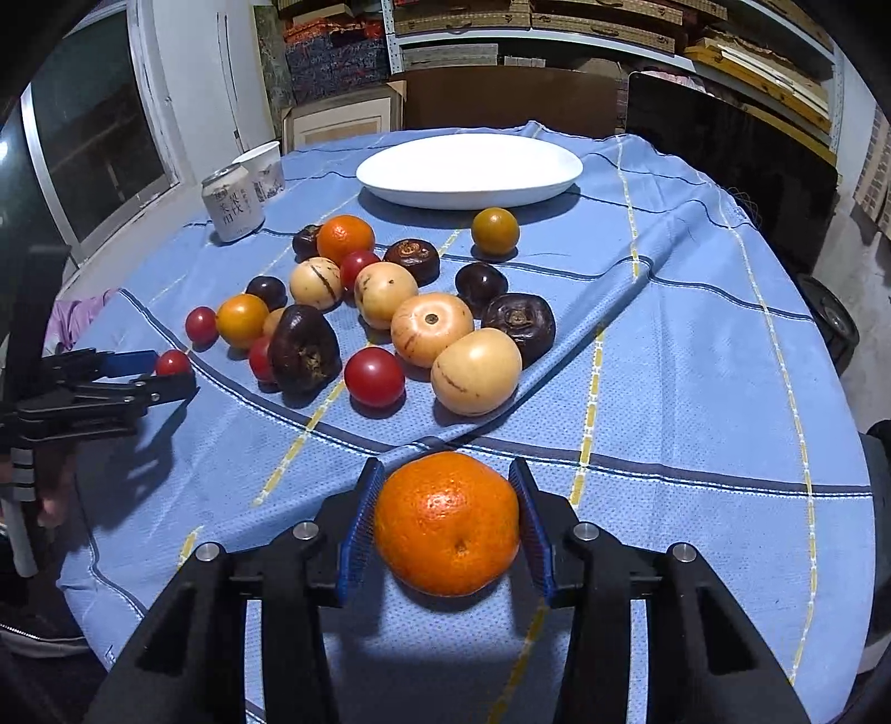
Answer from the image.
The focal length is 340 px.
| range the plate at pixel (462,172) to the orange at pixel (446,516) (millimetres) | 407 |
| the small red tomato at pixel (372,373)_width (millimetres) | 32 |
